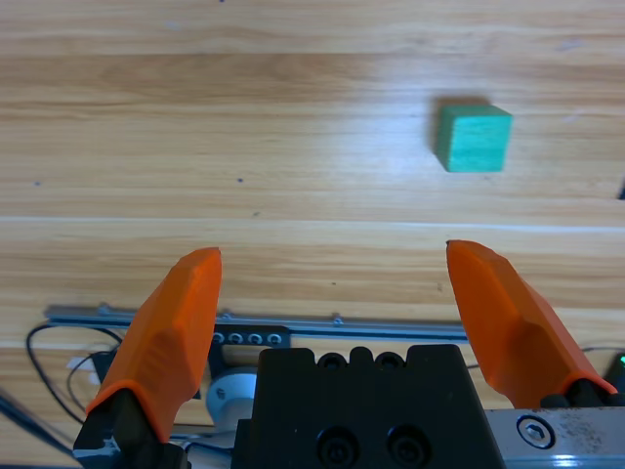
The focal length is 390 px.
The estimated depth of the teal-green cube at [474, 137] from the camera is 10.6 in.
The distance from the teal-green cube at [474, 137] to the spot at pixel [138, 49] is 10.2 in.
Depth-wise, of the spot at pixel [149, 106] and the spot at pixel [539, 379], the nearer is the spot at pixel [539, 379].
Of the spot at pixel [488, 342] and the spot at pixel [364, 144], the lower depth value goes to the spot at pixel [488, 342].
